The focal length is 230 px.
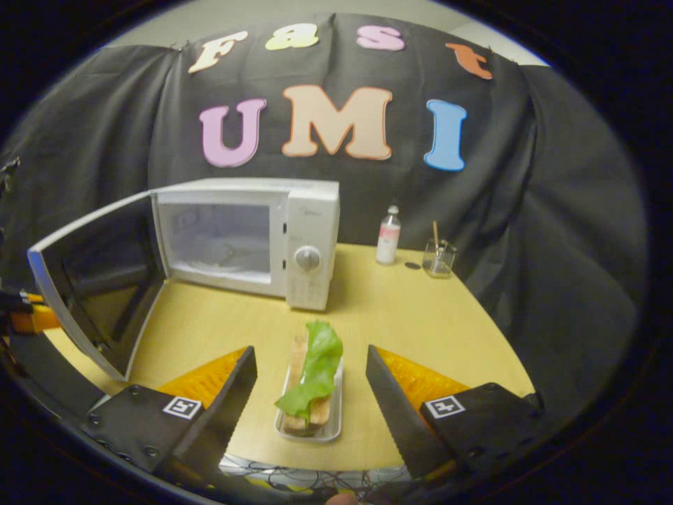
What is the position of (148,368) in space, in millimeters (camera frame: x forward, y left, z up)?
(223, 305, -220)

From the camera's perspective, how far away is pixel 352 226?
799mm

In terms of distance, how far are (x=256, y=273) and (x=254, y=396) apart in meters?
0.301

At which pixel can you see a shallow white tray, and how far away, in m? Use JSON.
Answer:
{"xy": [333, 421], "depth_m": 0.206}

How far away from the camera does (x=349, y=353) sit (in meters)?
0.350

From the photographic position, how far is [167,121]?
1.985 feet

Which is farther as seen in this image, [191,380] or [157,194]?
[157,194]

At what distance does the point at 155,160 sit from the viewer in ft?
2.241

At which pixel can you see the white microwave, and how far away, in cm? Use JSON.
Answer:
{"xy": [246, 235], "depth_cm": 55.2}

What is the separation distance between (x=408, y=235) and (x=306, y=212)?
0.550 metres

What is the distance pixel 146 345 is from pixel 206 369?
34.7cm

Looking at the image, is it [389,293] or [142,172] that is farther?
[142,172]

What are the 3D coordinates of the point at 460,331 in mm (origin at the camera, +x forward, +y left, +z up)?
(413, -277, -192)

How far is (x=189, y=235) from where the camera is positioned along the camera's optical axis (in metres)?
0.467

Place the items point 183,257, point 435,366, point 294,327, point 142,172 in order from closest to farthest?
point 435,366 < point 294,327 < point 183,257 < point 142,172

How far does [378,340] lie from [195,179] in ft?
2.956

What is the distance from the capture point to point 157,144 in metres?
0.648

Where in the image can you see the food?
(313, 375)

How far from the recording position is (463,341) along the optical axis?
1.255ft

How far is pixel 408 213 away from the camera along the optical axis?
0.768 m
